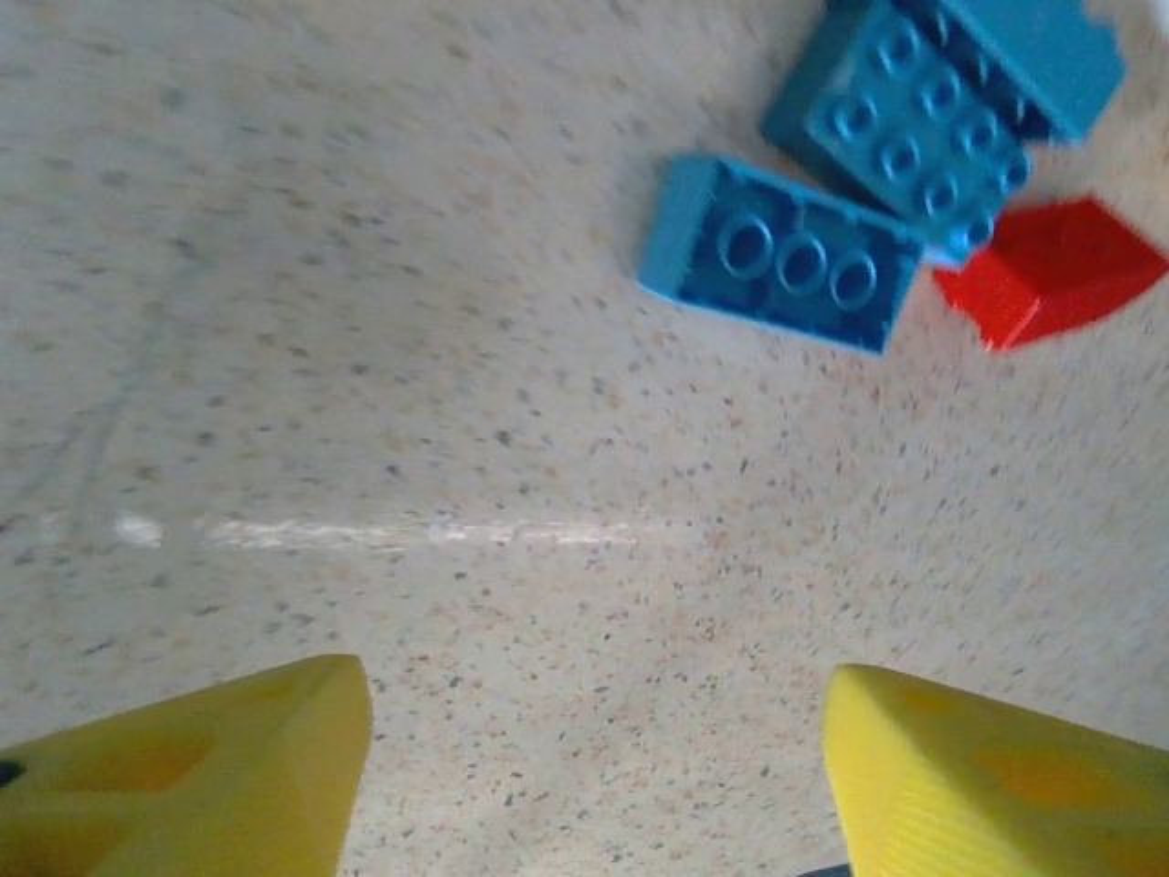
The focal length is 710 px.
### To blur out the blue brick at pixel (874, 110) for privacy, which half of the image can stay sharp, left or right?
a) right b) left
b

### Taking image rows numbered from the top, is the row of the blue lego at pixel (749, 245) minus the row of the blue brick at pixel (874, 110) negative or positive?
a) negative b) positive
b

